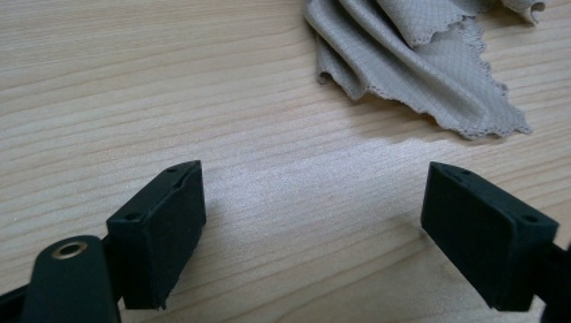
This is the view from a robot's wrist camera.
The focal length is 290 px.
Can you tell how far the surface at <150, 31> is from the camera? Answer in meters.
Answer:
Approx. 0.147m.
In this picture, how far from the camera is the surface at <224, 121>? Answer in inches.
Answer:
Approx. 4.8in.
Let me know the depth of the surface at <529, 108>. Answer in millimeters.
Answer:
Approx. 131mm.
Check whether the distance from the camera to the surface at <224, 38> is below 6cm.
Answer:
No.
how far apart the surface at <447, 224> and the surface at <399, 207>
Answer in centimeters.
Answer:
Approx. 2.8cm.
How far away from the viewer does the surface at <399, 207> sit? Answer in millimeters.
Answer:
Approx. 107mm.
